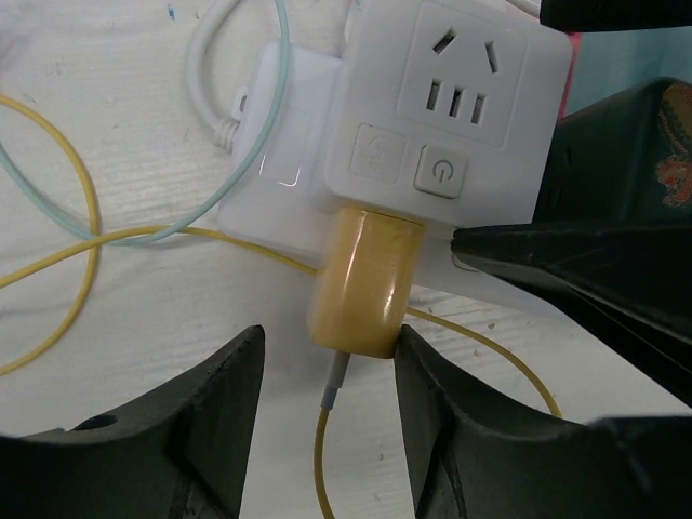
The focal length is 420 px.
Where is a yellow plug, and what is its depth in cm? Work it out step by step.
Position in the image: (362, 281)
Opposite edges: (321, 272), (409, 295)
Apparent size = sqrt((409 - 321)^2 + (295 - 272)^2) = 91 px
Physical size ≈ 2.8 cm
Distance from the camera = focal length * physical size / apparent size = 420 * 2.8 / 91 = 12.9 cm
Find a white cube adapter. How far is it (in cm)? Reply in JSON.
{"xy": [454, 97], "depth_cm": 11.6}
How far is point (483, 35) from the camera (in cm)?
11.3
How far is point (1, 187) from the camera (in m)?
0.17
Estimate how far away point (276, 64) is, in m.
0.16
